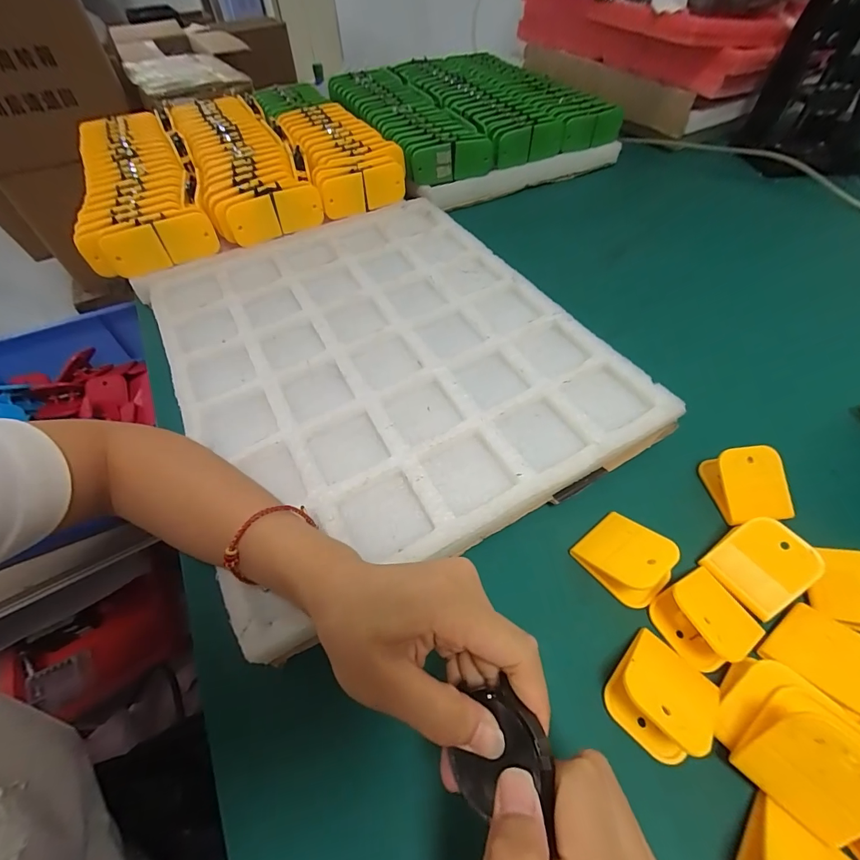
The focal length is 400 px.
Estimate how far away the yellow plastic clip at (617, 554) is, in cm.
27.5
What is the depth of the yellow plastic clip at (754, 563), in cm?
26.5
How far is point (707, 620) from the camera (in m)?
0.235
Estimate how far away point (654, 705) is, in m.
0.213
